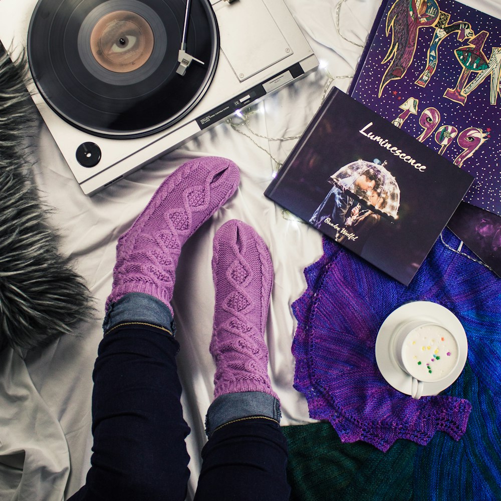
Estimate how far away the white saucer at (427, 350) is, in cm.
75.8
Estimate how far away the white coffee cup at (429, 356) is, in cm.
69.8
